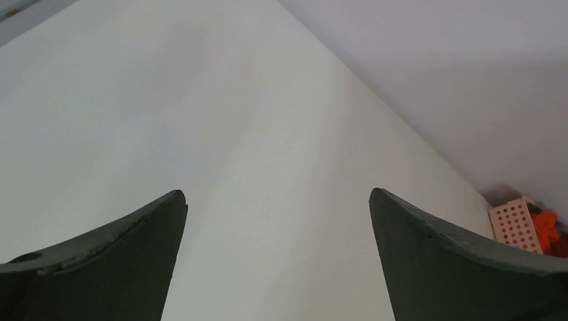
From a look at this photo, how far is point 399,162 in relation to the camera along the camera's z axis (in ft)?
2.022

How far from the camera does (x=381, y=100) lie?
0.669m

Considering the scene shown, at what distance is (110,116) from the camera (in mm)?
309

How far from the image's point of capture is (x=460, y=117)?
0.669 meters

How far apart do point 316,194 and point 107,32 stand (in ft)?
1.040

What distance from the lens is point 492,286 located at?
64mm

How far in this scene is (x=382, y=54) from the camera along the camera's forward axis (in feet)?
2.017

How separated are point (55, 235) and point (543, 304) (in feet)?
0.966

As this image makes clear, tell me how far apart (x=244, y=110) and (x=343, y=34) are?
30.2 centimetres

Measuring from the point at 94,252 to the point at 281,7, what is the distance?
0.585 m

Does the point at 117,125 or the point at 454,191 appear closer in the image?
the point at 117,125

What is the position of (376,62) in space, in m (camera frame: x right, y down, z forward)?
(0.182, -0.193, 0.631)

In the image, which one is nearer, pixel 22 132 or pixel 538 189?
pixel 22 132

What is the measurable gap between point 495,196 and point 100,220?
2.892ft

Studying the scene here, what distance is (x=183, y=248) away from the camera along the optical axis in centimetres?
30.2

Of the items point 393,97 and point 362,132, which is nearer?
point 362,132

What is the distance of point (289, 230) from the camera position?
38.8 centimetres

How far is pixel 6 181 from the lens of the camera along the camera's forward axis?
0.787ft

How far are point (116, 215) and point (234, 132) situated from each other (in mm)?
168

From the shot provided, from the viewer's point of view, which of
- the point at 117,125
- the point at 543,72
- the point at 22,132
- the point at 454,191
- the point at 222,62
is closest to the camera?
the point at 22,132

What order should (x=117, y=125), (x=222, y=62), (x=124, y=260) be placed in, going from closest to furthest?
(x=124, y=260) → (x=117, y=125) → (x=222, y=62)

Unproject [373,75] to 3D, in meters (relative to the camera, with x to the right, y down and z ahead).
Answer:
(0.182, -0.173, 0.652)

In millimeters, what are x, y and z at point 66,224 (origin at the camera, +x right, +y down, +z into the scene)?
(-174, 51, 253)
